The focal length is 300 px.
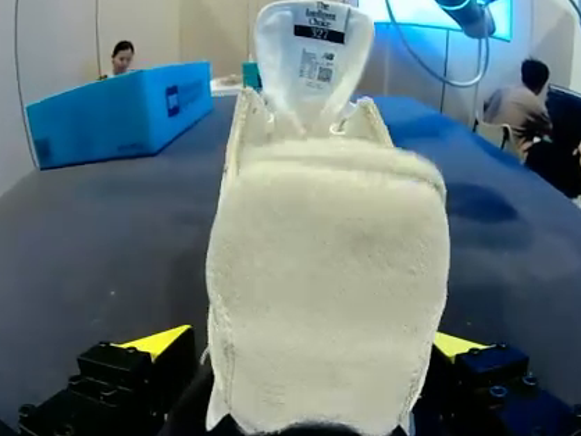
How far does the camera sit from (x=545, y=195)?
0.30 m

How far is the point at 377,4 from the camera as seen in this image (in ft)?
5.10

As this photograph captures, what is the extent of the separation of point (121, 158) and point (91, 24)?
2.31 meters

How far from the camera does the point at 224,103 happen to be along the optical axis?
833 millimetres

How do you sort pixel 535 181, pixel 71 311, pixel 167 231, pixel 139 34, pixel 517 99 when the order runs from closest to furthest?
pixel 71 311 → pixel 167 231 → pixel 535 181 → pixel 517 99 → pixel 139 34

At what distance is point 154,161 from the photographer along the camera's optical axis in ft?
1.33

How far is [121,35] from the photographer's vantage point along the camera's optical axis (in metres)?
1.84

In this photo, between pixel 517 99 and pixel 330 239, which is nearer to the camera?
pixel 330 239

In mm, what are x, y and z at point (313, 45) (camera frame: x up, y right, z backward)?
(106, 13, -158)

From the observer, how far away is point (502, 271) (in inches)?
7.36

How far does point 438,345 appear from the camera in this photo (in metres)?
0.08

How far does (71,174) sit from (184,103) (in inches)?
10.30

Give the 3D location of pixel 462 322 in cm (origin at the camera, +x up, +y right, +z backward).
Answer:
(-6.5, 10.6, -15.2)

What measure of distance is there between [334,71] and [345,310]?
0.495ft

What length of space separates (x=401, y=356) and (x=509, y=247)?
240 millimetres

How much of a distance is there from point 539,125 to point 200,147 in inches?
79.47

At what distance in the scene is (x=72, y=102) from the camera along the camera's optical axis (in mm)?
371

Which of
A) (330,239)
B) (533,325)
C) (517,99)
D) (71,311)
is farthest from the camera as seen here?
(517,99)

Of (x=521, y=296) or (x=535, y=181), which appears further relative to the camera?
(x=535, y=181)

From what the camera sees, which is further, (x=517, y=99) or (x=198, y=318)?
(x=517, y=99)

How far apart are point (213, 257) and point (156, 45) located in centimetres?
285.4

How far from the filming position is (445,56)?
1699 millimetres

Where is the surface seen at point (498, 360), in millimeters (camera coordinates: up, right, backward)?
(-39, 56, -58)
